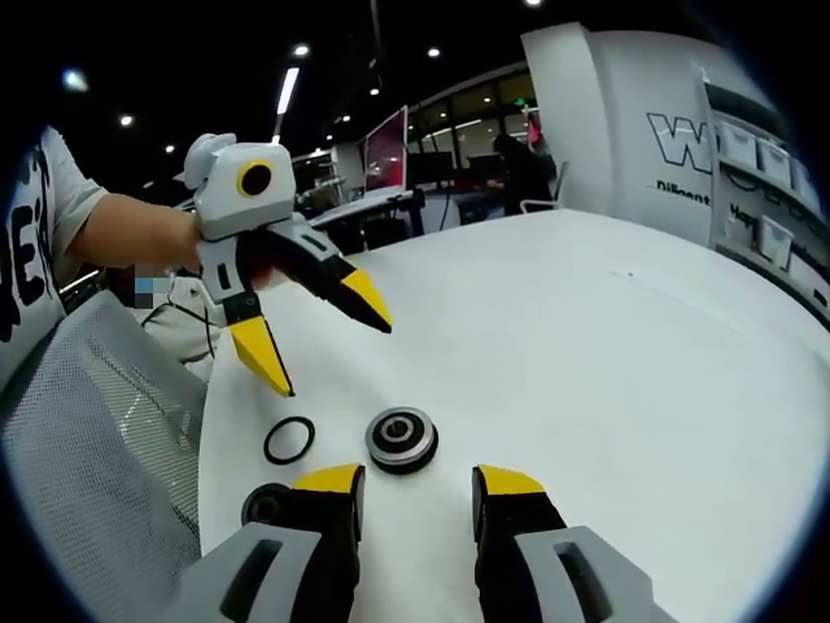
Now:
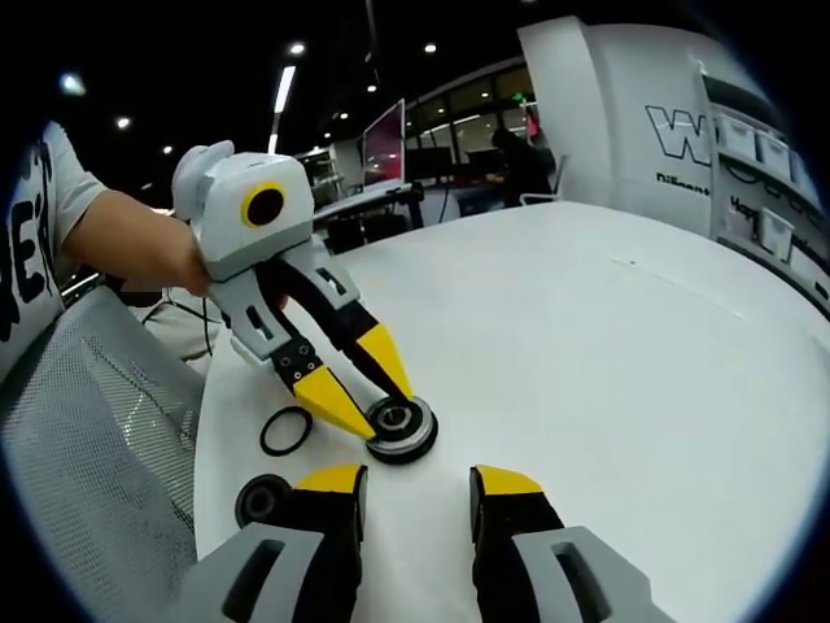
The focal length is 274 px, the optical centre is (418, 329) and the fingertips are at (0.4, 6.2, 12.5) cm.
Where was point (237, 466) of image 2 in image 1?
[241, 473]
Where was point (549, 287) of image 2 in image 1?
[548, 299]
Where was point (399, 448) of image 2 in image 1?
[401, 459]
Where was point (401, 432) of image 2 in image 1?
[403, 444]
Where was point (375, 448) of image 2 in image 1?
[377, 458]
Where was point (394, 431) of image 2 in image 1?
[397, 443]
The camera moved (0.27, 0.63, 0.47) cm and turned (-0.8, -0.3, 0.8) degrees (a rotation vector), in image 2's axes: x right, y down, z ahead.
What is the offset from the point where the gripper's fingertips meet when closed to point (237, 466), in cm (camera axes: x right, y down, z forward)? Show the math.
Same point in image 1: (241, 473)
Lens distortion: too large to triangulate
Depth ~ 14.7 cm
Right of the camera ~ -12.9 cm
Down from the camera ~ 9.9 cm
From the fingertips = (right, down, depth) - fingertips = (-12.9, 9.9, 14.7) - (0.4, 6.2, 12.5) = (-13.3, 3.7, 2.2) cm
Between the fingers? no
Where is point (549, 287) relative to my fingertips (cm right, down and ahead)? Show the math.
Same point in image 1: (548, 299)
Lens distortion: small
Corrected for the turn = (548, 299) rotated by (0.8, 0.3, -0.8) degrees = (550, 293)
Shift in y = 293 - 287 = 6 px, too small to triangulate
Depth ~ 29.5 cm
Right of the camera ~ 15.5 cm
Down from the camera ~ -4.9 cm
From the fingertips = (right, down, depth) - fingertips = (15.5, -4.9, 29.5) - (0.4, 6.2, 12.5) = (15.1, -11.1, 17.0) cm
Between the fingers? no
